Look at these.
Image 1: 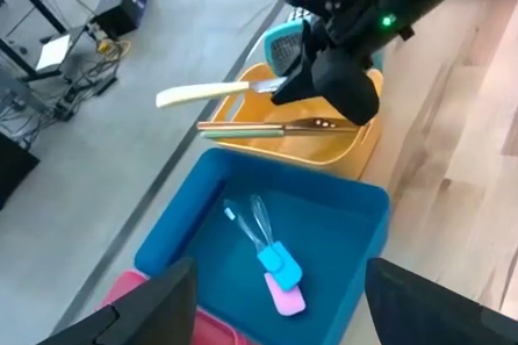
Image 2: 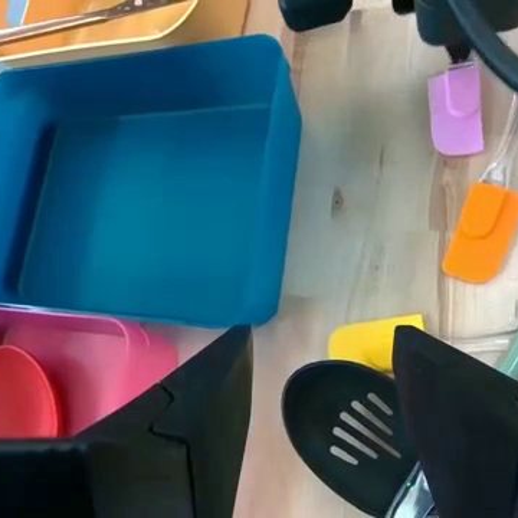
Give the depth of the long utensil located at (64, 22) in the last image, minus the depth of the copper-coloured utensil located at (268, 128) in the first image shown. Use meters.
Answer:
-0.122 m
